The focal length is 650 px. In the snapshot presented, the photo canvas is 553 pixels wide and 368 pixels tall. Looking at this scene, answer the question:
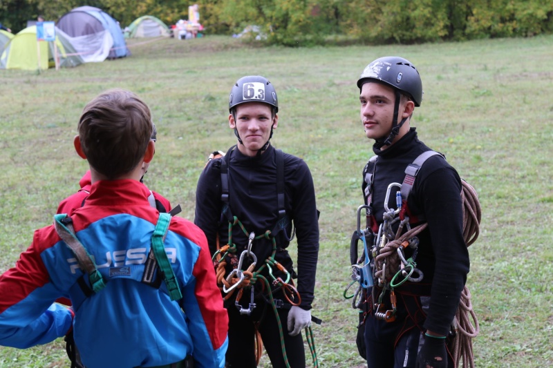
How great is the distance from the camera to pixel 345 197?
9602mm

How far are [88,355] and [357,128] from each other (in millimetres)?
12031

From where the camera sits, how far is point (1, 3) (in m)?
43.3

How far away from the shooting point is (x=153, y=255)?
2.30 meters

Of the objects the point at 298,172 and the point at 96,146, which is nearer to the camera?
the point at 96,146

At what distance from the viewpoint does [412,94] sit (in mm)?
3344

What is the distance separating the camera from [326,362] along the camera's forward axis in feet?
16.6

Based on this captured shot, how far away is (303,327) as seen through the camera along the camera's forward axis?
359 centimetres

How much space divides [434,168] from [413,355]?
89cm

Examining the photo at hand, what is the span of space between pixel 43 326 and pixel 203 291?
2.01 feet

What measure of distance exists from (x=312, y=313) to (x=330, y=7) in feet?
113

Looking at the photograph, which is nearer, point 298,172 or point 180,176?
point 298,172

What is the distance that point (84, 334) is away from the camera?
7.77 feet

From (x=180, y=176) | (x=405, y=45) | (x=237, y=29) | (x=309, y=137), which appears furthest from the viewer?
(x=237, y=29)

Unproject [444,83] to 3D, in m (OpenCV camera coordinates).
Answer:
(4.82, -2.90, 18.70)

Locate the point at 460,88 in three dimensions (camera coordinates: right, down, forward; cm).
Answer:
(498, -259, 1766)

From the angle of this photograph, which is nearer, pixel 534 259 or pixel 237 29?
pixel 534 259

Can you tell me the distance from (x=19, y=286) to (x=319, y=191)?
7.77 meters

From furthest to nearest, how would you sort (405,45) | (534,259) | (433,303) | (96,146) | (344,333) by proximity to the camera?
(405,45)
(534,259)
(344,333)
(433,303)
(96,146)

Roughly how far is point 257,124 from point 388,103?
0.78 metres

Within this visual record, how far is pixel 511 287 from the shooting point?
6.31 metres

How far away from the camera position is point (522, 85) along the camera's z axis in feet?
56.6

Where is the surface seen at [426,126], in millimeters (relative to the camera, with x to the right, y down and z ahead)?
(3134, -1202, 13625)
